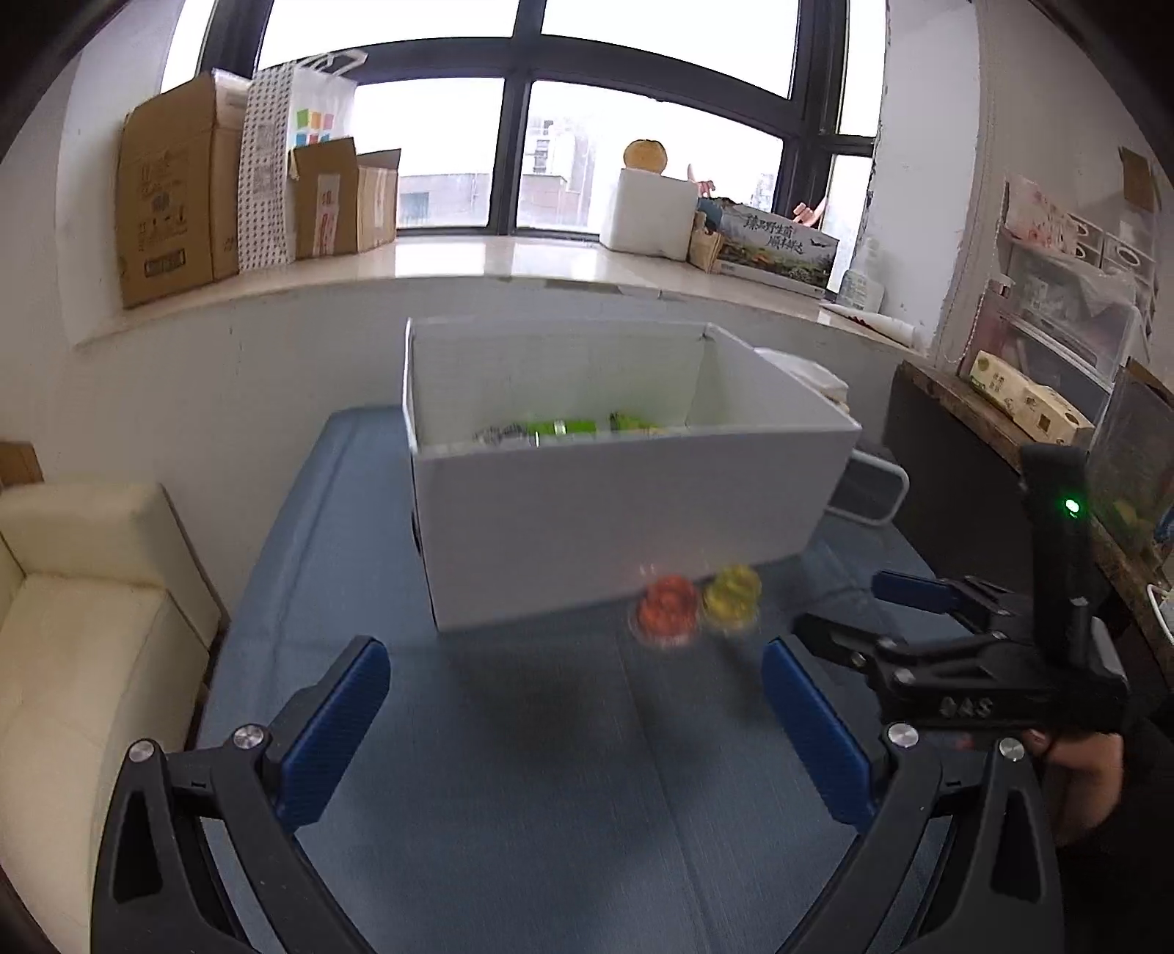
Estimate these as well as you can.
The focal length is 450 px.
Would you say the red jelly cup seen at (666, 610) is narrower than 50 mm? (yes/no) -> yes
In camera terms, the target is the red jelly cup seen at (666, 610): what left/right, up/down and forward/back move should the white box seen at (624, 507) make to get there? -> 26 mm right; 58 mm down; 19 mm forward
